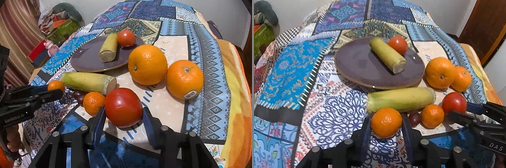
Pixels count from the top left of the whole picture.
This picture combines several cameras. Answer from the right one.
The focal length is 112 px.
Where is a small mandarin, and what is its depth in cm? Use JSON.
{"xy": [386, 123], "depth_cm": 10.7}
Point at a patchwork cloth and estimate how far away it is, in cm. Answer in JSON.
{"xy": [296, 76], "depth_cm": 17.7}
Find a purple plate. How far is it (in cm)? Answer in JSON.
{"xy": [357, 66], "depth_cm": 21.4}
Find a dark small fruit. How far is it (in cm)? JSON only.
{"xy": [414, 118], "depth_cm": 15.6}
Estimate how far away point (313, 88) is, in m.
0.174
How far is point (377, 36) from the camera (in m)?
0.305
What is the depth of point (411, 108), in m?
0.156
